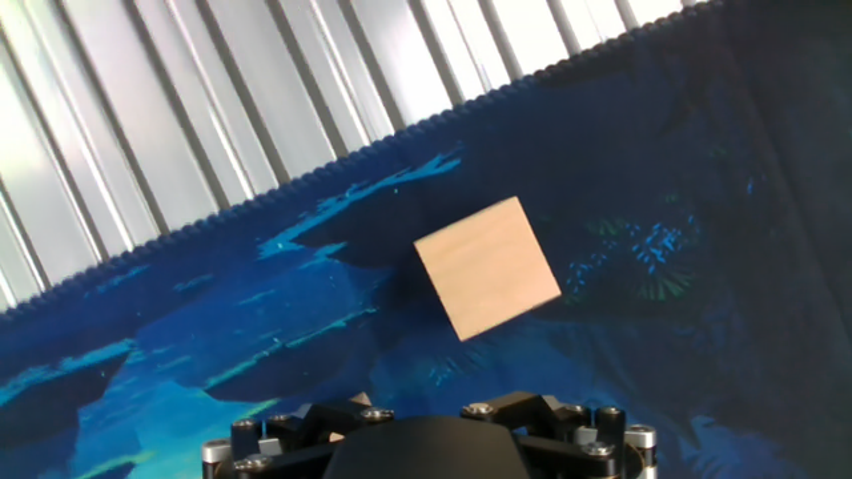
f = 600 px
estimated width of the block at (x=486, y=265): 61mm.
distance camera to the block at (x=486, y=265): 324mm.
